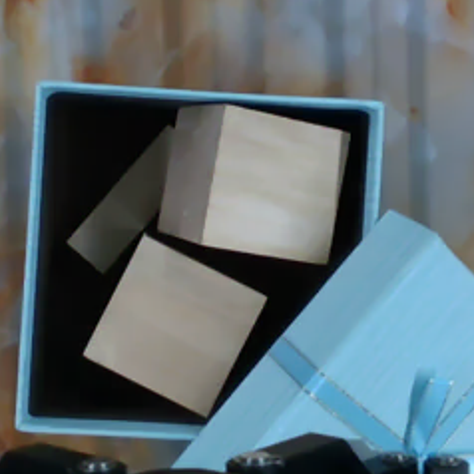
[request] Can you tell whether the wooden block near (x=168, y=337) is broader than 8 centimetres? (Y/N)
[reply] N
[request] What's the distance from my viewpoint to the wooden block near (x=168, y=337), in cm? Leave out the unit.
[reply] 38.7
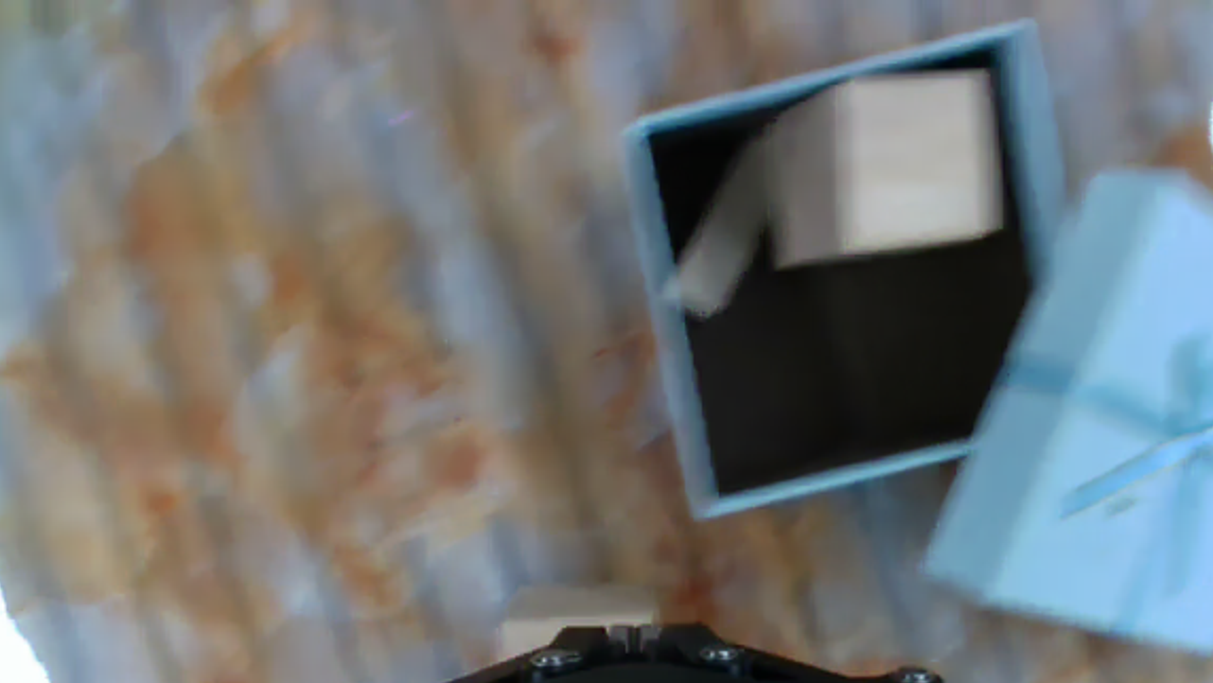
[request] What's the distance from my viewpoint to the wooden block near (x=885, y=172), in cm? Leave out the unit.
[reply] 35.6
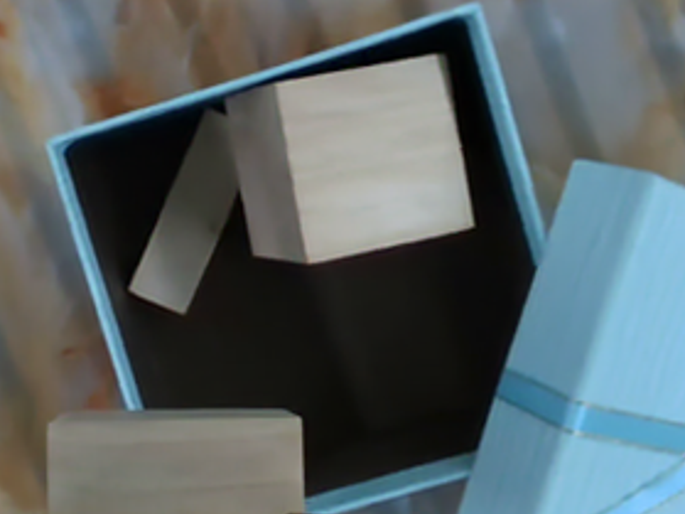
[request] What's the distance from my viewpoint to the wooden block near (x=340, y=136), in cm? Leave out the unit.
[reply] 35.6
